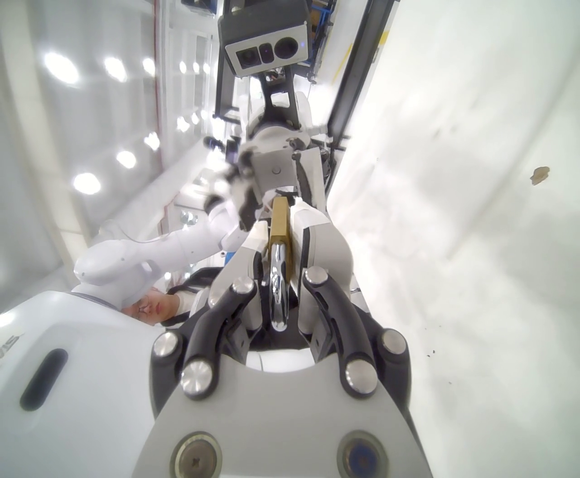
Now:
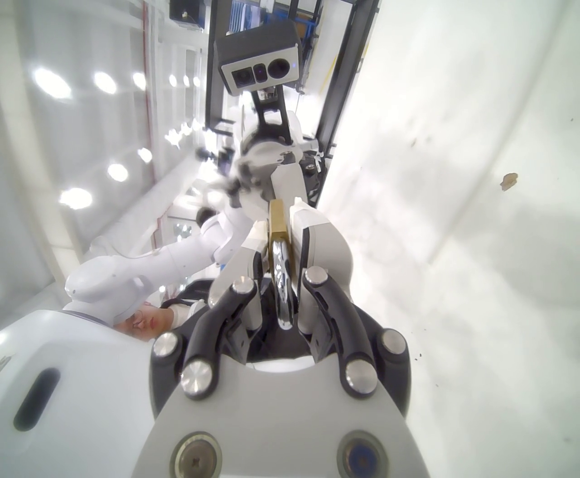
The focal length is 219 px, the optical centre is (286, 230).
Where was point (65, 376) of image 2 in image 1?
[72, 358]
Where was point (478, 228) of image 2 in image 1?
[503, 224]
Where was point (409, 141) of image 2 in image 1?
[432, 131]
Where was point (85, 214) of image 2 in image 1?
[93, 199]
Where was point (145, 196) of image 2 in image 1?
[153, 183]
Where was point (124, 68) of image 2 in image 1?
[134, 54]
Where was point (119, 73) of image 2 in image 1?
[129, 59]
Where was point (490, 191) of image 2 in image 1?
[519, 185]
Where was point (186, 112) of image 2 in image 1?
[195, 100]
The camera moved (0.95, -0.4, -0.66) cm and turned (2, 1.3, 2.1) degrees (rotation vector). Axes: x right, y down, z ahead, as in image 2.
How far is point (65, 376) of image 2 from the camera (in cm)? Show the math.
In image 1: (72, 358)
Lens distortion: too large to triangulate
Estimated depth ~ 24.0 cm
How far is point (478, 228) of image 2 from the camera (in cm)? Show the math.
In image 1: (503, 224)
Lens distortion: too large to triangulate
Estimated depth ~ 17.8 cm
